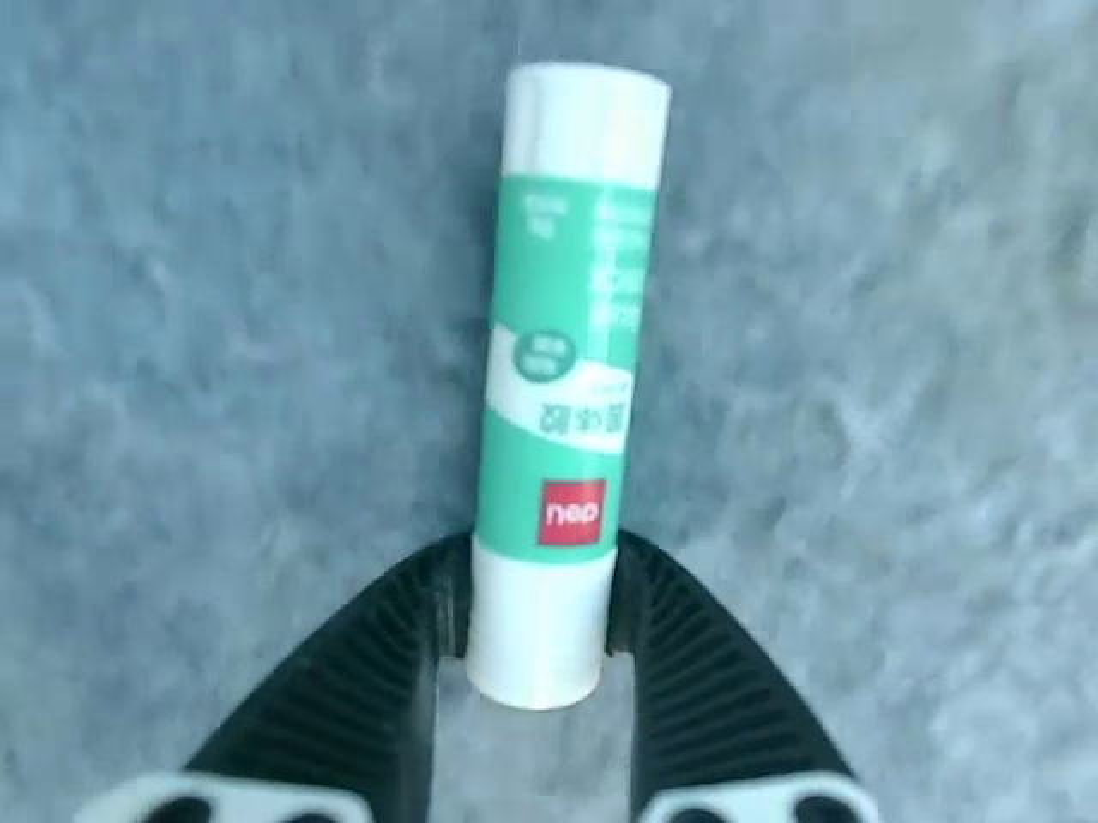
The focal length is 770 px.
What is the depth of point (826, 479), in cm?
11.8
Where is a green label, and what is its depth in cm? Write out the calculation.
Location: (573, 240)
Endpoints: (539, 561), (579, 183)
Size in pixels = sqrt((579 - 539)**2 + (561 - 183)**2) = 380 px
Physical size ~ 4.9 cm
Distance = focal length * physical size / size in pixels = 770 * 4.9 / 380 = 9.9 cm
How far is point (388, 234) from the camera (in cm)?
10.9
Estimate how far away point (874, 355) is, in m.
0.11
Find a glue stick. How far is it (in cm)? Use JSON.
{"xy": [585, 129], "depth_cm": 9.0}
